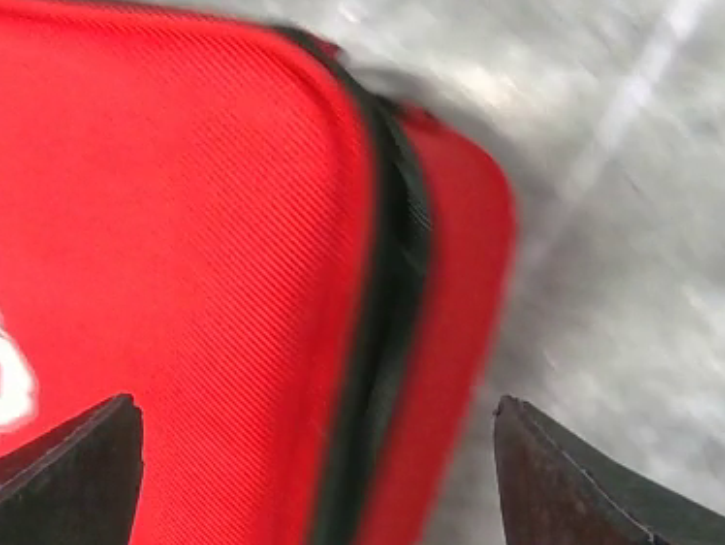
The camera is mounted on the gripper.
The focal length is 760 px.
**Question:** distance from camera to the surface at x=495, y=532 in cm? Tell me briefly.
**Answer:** I'd estimate 26.7 cm.

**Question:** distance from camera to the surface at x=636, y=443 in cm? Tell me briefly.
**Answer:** I'd estimate 24.6 cm.

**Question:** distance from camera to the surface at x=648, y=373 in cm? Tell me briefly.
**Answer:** I'd estimate 24.3 cm.

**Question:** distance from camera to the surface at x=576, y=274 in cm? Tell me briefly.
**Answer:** I'd estimate 24.9 cm.

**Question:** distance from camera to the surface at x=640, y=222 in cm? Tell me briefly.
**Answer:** I'd estimate 24.0 cm.

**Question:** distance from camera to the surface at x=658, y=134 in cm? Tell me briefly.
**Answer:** I'd estimate 23.6 cm.

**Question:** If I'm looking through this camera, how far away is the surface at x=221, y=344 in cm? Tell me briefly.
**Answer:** Depth: 18.6 cm.

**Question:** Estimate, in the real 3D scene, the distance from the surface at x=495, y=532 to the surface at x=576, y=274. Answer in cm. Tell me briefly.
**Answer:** My estimate is 9.6 cm.

